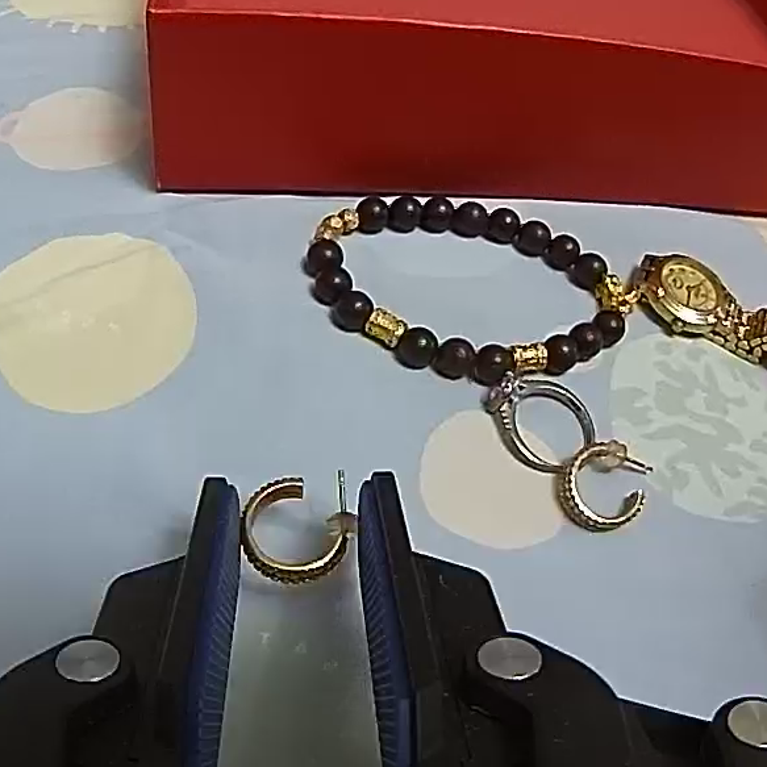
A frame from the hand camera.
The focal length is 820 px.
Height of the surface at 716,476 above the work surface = 0.0 centimeters
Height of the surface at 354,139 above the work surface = 1.8 centimeters
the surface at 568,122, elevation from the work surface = 2.6 centimeters
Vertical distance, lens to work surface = 13.4 centimeters
